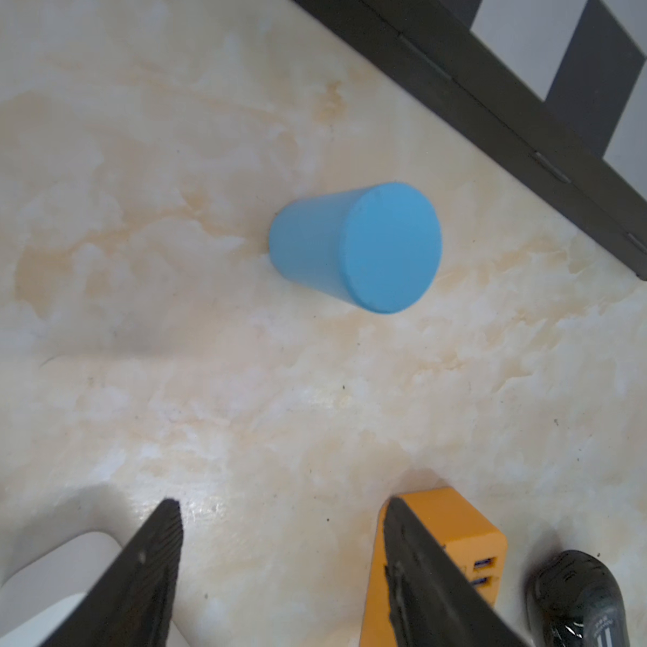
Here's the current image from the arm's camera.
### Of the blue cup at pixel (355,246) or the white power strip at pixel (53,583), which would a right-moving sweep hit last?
the blue cup

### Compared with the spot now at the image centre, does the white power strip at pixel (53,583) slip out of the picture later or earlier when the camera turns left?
later

